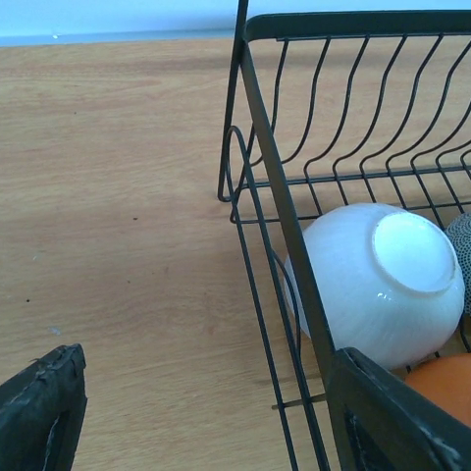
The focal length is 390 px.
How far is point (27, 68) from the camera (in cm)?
38.6
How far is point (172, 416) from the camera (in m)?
0.252
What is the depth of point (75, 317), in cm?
27.6
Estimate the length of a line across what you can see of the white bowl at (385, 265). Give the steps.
Real size ≈ 10.7 cm
Opposite edges: (367, 203), (413, 363)
Apparent size = √((413 − 367)² + (363 − 203)²) = 166 px
